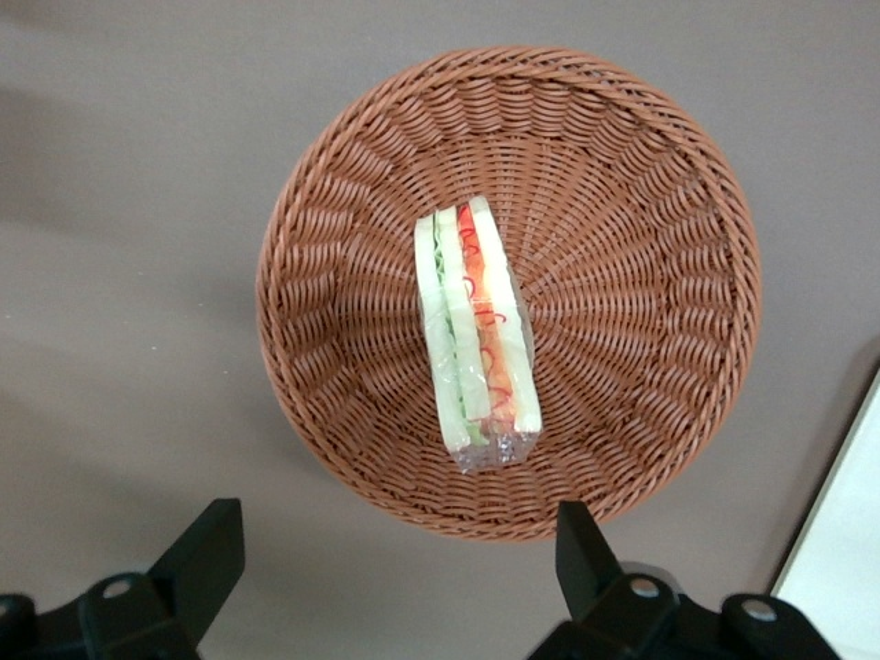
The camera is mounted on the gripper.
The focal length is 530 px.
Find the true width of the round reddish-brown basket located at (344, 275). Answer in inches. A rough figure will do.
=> 11 inches
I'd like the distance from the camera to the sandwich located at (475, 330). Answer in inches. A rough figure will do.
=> 11 inches
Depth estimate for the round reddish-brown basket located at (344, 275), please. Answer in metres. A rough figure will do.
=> 0.35 metres
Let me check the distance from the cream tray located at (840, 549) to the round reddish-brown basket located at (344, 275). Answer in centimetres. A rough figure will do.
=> 41 centimetres
